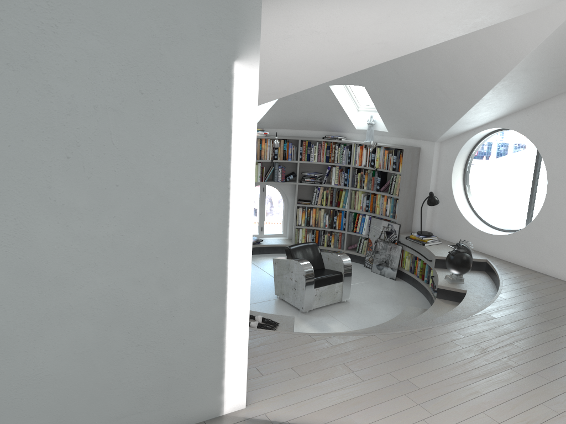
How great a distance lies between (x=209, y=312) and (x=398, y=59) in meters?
4.04

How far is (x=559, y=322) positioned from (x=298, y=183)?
182 inches

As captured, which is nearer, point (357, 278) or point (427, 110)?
point (427, 110)

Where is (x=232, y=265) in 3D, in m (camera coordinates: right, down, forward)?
(-0.31, 0.42, 2.97)

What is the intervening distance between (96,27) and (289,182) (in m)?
6.23

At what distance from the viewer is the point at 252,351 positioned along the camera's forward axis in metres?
3.95

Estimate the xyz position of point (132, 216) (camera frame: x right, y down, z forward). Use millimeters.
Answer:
(-794, 103, 2592)

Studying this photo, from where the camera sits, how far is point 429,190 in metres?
7.57

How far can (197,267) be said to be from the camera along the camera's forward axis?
2846 millimetres

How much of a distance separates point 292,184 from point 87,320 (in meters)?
6.38

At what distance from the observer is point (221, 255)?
2.91m

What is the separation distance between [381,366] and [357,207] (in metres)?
4.65

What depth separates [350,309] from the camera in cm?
651

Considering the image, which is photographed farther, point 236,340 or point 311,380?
point 311,380

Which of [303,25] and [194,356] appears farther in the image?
[303,25]

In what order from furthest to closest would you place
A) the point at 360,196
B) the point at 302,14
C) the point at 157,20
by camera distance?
the point at 360,196 → the point at 302,14 → the point at 157,20

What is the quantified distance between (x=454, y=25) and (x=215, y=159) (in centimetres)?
209

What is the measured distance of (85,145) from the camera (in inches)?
94.5

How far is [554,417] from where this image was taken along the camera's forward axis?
3.30 m

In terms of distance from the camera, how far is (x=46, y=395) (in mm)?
2544

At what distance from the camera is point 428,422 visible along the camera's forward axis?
3.18m

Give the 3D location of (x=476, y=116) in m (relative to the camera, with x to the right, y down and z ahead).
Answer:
(2.48, -1.04, 6.28)

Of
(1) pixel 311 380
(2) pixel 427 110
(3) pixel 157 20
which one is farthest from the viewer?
(2) pixel 427 110
